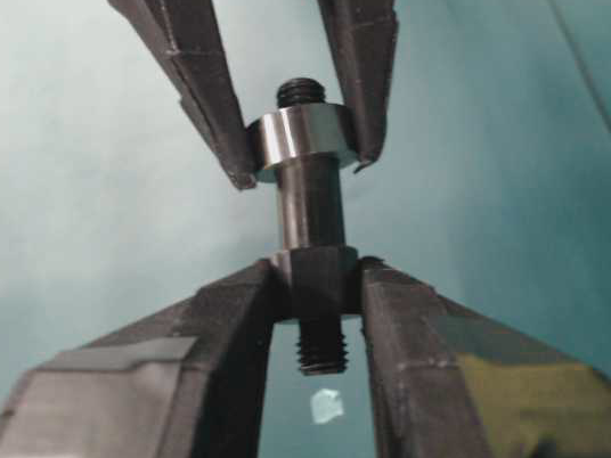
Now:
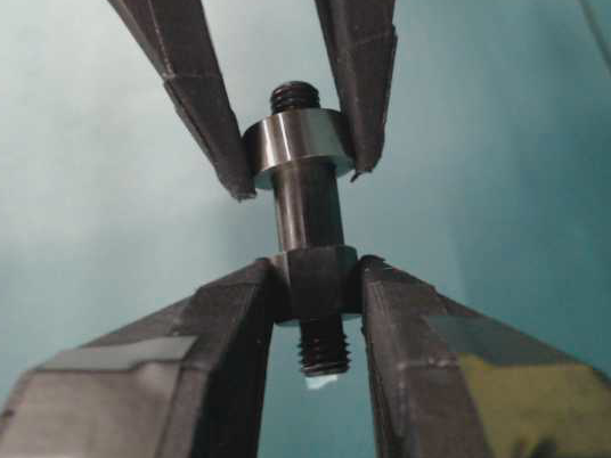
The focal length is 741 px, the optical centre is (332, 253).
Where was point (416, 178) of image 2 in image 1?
[419, 219]
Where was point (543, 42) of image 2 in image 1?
[539, 93]
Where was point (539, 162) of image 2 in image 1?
[537, 204]
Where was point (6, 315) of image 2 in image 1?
[23, 349]
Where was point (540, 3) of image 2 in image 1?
[536, 58]
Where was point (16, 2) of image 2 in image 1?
[41, 59]
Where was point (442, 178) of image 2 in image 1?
[444, 219]
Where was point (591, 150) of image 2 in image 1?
[586, 193]
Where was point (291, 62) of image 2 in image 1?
hidden
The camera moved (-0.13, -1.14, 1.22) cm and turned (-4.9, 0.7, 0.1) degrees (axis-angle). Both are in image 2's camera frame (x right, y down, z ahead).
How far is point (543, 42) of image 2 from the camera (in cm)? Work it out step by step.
Match in image 1: (539, 93)
Lens distortion: small
Corrected for the turn = (539, 93) rotated by (4.9, -0.7, -0.1) degrees = (533, 26)
Shift in y = 26 − 42 = -16 px
Pixels from centre = 26 − 253 = -227 px
Depth = (focal length × move down − pixels from centre × move ahead) ÷ shift = (741 × (-1.14) − (-227) × 1.22) ÷ (-16) = (-844.74 − (-276.94)) ÷ (-16) = -567.8 ÷ (-16) = 35.5 cm
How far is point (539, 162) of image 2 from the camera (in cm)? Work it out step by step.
Match in image 1: (537, 204)
Lens distortion: small
Corrected for the turn = (537, 204) rotated by (4.9, -0.7, -0.1) degrees = (529, 140)
Shift in y = 140 − 162 = -22 px
Pixels from centre = 140 − 253 = -113 px
Depth = (focal length × move down − pixels from centre × move ahead) ÷ shift = (741 × (-1.14) − (-113) × 1.22) ÷ (-22) = (-844.74 − (-137.86)) ÷ (-22) = -706.88 ÷ (-22) = 32.1 cm
